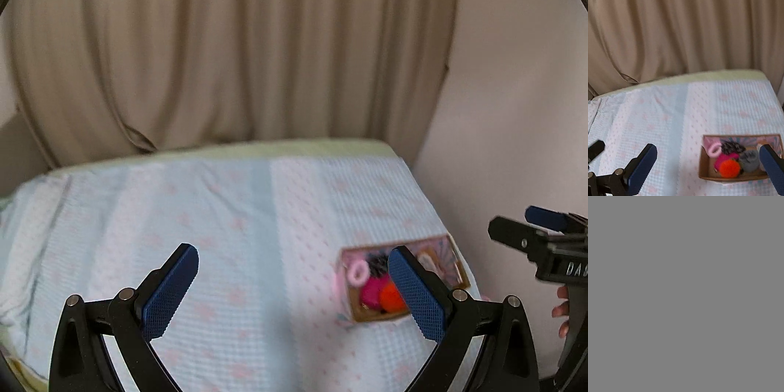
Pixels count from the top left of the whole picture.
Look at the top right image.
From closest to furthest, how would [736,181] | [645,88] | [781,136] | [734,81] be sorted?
[736,181] → [781,136] → [734,81] → [645,88]

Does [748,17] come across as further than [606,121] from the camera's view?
No

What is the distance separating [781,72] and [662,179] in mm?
1030

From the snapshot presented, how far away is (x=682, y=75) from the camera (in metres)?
0.958

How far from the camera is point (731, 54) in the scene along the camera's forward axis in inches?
32.80

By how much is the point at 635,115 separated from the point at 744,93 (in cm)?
72.9

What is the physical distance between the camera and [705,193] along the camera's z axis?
1.236ft

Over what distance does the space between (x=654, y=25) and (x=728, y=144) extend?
2.714 ft

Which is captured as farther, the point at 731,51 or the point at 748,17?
the point at 731,51

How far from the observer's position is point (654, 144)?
61.0cm

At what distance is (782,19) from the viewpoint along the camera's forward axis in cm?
45.9

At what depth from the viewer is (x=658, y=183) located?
45.8cm

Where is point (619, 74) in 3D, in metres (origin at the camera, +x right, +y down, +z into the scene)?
(-0.602, -0.219, 0.969)

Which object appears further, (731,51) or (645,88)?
(645,88)

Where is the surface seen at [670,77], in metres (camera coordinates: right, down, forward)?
(-0.131, -0.166, 0.986)

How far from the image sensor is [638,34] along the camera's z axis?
750 mm

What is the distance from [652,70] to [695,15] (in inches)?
20.87

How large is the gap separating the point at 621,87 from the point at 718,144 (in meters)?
1.083

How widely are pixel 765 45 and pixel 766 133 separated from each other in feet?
1.963

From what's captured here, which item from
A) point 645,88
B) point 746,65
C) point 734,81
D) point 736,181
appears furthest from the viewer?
point 645,88

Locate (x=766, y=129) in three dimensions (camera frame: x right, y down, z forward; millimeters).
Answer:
(378, 144, 475)

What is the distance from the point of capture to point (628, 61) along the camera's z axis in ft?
2.890

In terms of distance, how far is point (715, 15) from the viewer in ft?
2.078
